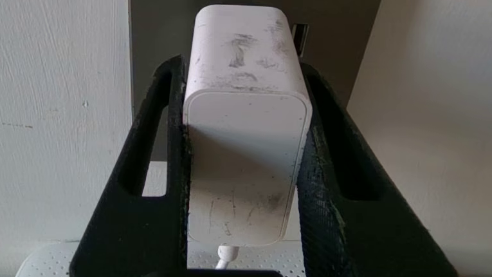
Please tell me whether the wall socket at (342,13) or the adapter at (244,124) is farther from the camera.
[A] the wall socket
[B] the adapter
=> [A] the wall socket
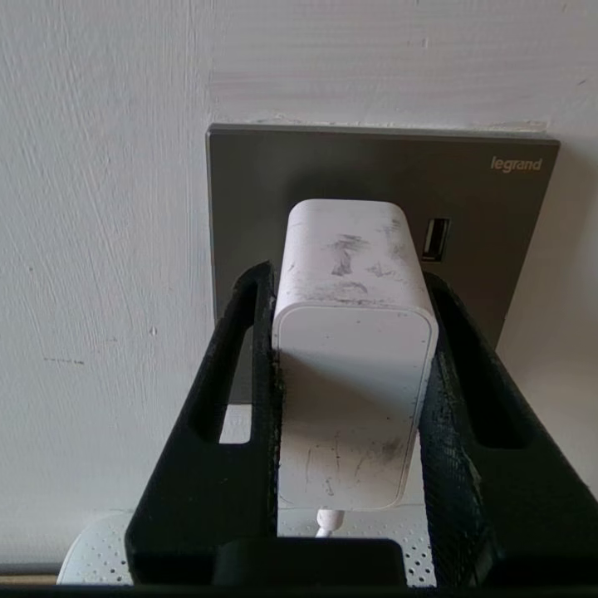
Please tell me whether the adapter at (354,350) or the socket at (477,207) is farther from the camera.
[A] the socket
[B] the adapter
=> [A] the socket
